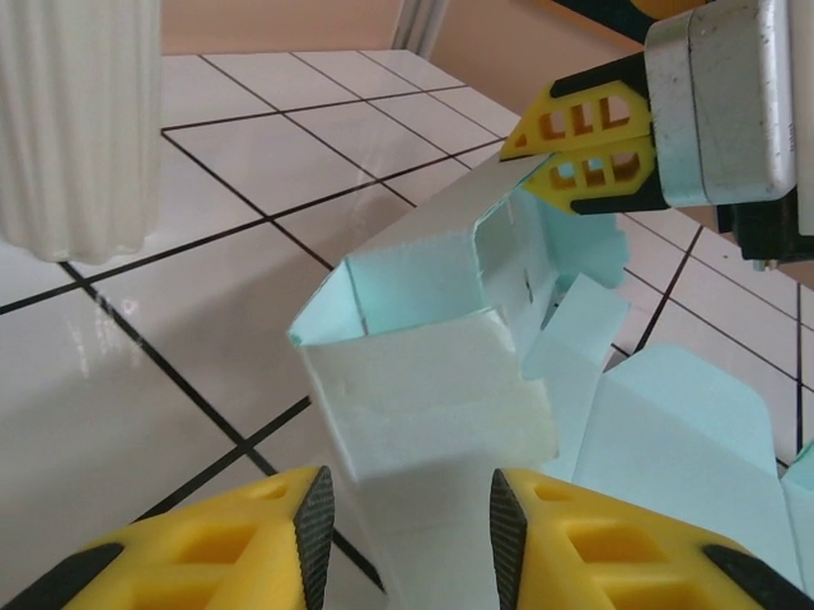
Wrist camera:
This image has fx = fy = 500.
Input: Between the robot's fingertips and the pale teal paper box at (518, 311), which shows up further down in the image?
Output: In the image, the robot's fingertips appear further down.
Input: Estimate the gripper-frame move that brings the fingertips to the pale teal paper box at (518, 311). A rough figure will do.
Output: The fingertips will meet the pale teal paper box at (518, 311) after a gripper-frame move of 6 centimetres to the right, 5 centimetres down and 17 centimetres forward.
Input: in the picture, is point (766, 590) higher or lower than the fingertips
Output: In the picture, point (766, 590) appears lower than the fingertips.
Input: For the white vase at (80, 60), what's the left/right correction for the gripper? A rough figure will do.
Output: I'd say 10 centimetres to the left.
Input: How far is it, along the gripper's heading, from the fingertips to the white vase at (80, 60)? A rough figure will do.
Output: I'd say 11 centimetres.
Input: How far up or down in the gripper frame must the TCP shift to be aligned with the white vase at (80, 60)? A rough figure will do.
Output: Roughly 7 centimetres up.
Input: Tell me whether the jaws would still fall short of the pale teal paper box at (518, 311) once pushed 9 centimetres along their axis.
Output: yes
